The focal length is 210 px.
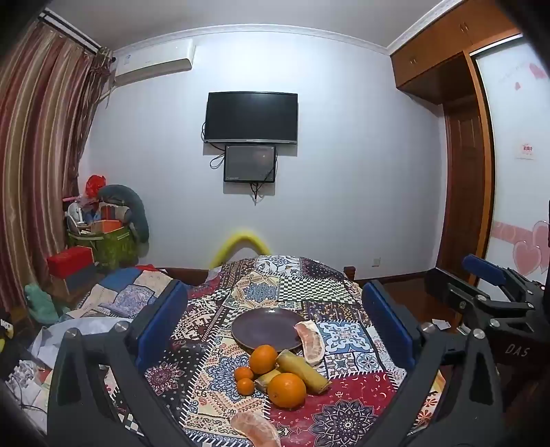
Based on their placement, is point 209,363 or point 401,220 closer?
point 209,363

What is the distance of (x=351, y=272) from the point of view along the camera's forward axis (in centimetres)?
115.1

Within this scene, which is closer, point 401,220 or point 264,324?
point 264,324

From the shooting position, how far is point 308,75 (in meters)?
1.51

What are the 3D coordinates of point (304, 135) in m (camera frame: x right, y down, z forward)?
(0.233, -0.702, 1.614)

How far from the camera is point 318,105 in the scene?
5.163 ft

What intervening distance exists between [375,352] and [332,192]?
1463 mm

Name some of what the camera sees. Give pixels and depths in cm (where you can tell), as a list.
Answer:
- patchwork cloth (343,398)
- pomelo wedge (311,341): 40.6 cm
- dark plate (265,328): 48.9 cm
- yellowish stick (302,371): 30.1 cm

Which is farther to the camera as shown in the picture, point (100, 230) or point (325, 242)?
point (325, 242)

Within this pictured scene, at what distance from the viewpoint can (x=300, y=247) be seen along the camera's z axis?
1.78 meters

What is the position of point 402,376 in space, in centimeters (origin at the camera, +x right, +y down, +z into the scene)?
(26.7, 32.6, 29.6)

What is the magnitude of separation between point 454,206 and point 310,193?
5.255 feet

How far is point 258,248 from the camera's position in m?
1.73

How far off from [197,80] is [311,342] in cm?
197.2

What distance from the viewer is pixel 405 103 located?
161.5cm

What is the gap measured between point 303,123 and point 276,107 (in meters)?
0.26

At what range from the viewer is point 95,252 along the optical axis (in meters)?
1.16

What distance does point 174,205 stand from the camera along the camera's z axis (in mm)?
1619
